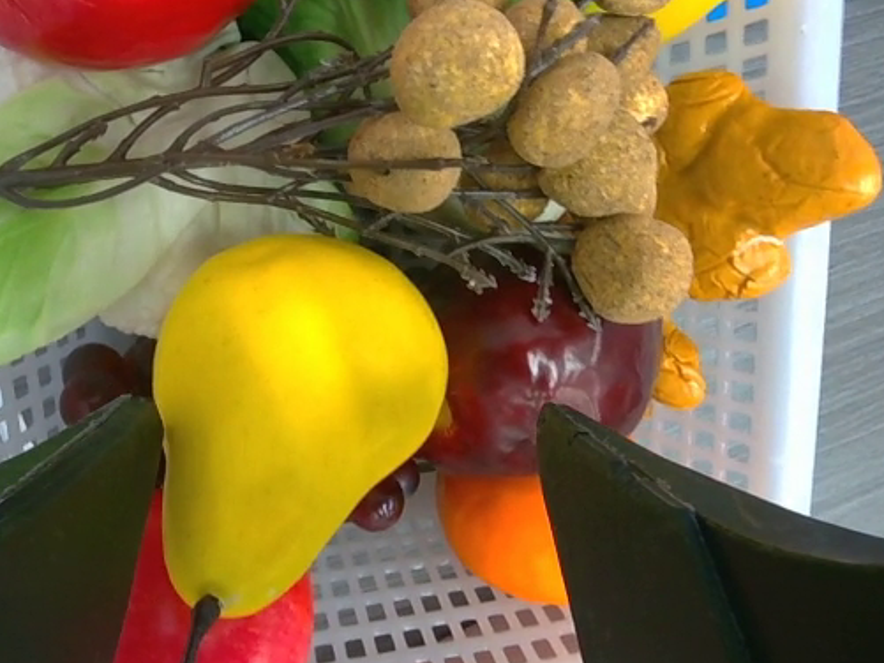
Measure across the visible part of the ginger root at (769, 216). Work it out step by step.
Real span ≈ 5.4 cm
Endpoints: (769, 104), (769, 291)
Span in pixels = 291 − 104 = 187 px
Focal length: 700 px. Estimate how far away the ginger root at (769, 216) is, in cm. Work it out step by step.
Distance = focal length × real span ÷ span in pixels = 700 × 5.4 ÷ 187 = 20.2 cm
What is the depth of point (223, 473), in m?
0.136
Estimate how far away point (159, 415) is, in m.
0.151
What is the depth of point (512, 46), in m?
0.118
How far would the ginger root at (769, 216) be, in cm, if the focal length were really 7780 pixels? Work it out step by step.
Distance = focal length × real span ÷ span in pixels = 7780 × 5.4 ÷ 187 = 224.7 cm
